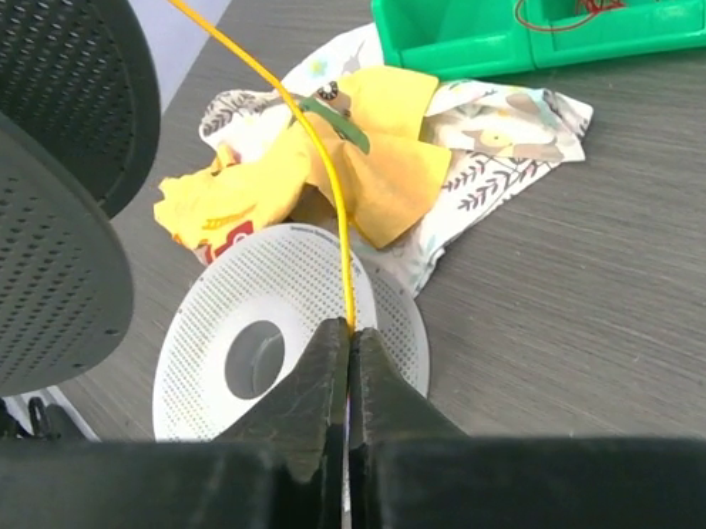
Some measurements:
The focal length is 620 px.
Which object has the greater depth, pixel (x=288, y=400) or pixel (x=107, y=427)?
Pixel (x=107, y=427)

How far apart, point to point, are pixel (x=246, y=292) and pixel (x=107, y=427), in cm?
25.2 cm

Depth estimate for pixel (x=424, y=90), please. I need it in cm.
46.1 cm

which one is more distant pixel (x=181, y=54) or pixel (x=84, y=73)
Pixel (x=181, y=54)

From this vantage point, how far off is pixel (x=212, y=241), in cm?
53.1 cm

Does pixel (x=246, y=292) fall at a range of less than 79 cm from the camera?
Yep

